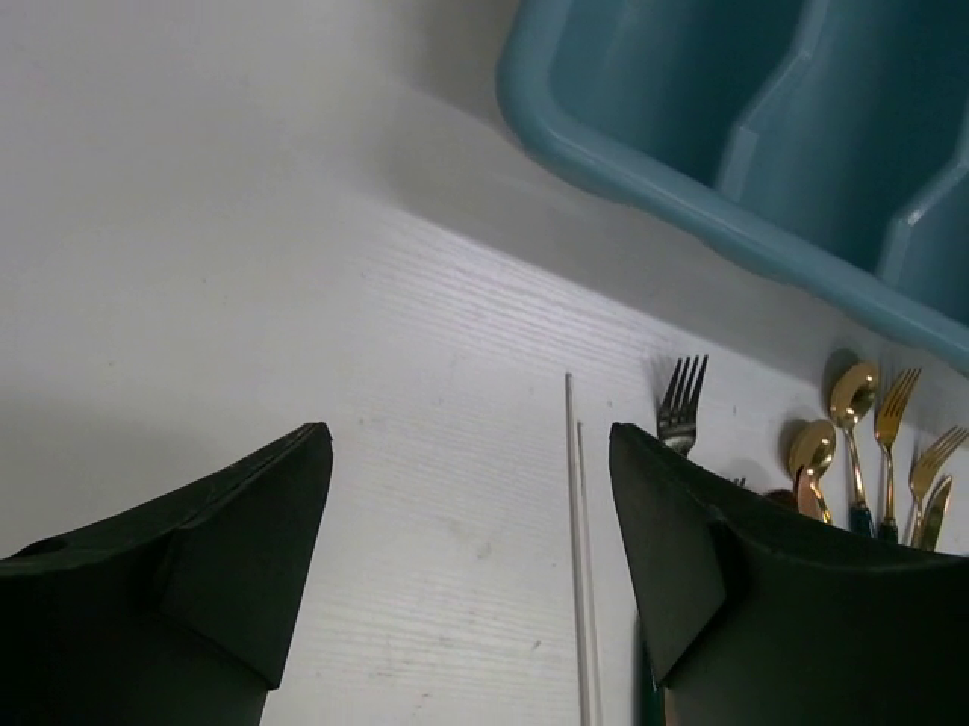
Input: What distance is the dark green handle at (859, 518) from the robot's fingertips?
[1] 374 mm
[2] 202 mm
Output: [1]
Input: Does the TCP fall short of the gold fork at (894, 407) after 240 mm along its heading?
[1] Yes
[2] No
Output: [2]
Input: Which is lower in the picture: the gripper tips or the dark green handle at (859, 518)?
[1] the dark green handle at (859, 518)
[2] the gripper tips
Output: [1]
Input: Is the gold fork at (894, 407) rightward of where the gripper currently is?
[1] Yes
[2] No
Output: [1]
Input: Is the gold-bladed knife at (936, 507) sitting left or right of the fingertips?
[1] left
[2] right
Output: [2]
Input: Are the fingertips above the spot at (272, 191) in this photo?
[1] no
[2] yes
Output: [1]
